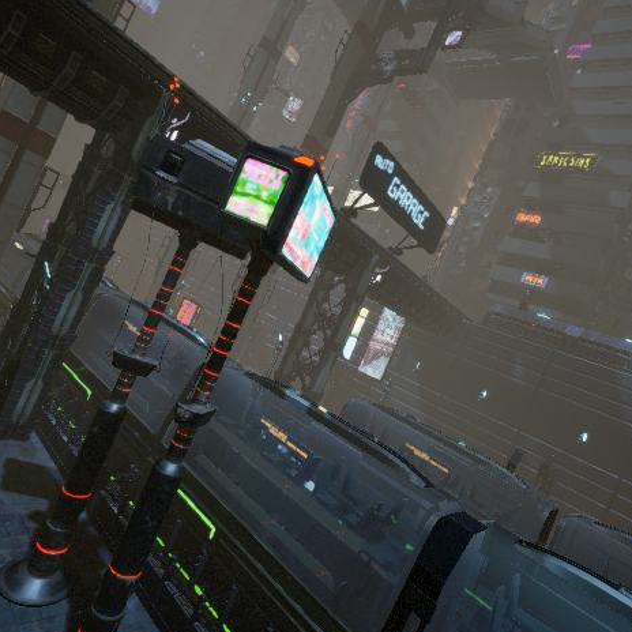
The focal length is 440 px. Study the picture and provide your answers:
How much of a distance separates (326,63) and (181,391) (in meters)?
77.9

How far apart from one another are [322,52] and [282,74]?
8028 millimetres

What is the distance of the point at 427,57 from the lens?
27.9 m

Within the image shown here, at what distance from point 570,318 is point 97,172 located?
1486 inches

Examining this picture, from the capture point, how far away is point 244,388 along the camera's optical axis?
14622 millimetres

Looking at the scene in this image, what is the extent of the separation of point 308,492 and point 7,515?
7.23 m

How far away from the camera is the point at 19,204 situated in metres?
20.4

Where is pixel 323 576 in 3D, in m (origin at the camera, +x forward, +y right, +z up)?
(9.06, 0.17, -5.41)

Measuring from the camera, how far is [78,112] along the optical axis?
1347cm

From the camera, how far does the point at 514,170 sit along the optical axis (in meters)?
47.3

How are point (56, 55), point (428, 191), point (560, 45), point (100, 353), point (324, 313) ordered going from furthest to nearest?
point (428, 191) > point (560, 45) > point (324, 313) > point (100, 353) > point (56, 55)

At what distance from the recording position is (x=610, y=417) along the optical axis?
26324 mm

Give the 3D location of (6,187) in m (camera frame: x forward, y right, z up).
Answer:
(19.70, -13.75, 5.73)

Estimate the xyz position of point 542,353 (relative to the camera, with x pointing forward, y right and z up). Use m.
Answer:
(29.57, 15.61, -2.57)

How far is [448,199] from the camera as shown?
65.5 metres

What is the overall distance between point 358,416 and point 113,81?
582 inches

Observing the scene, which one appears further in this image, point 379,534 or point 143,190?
point 379,534

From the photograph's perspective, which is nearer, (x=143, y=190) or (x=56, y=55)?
(x=143, y=190)

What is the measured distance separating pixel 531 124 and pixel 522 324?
28016 millimetres

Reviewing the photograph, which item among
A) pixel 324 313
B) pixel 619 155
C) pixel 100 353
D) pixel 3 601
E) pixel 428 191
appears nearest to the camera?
pixel 3 601

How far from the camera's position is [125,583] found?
7.37 metres

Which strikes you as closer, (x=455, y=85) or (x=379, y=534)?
(x=379, y=534)

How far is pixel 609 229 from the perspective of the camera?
37.8 m
